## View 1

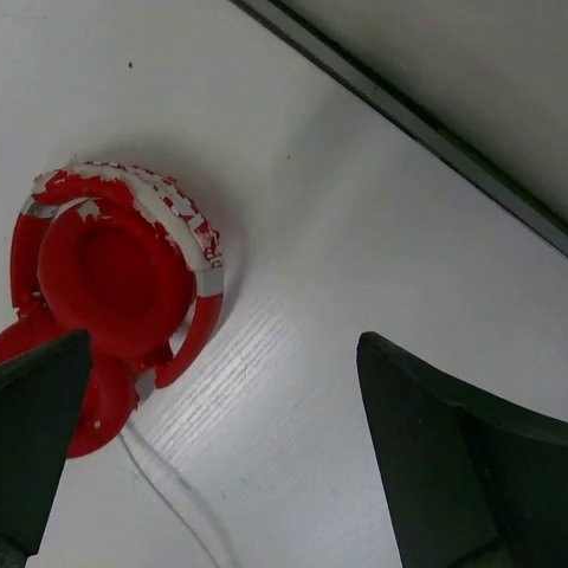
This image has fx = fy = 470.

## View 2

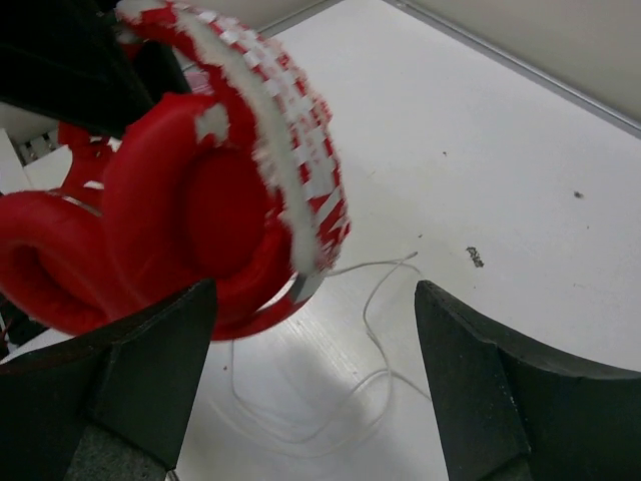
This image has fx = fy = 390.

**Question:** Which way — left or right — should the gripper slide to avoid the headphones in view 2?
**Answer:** Right

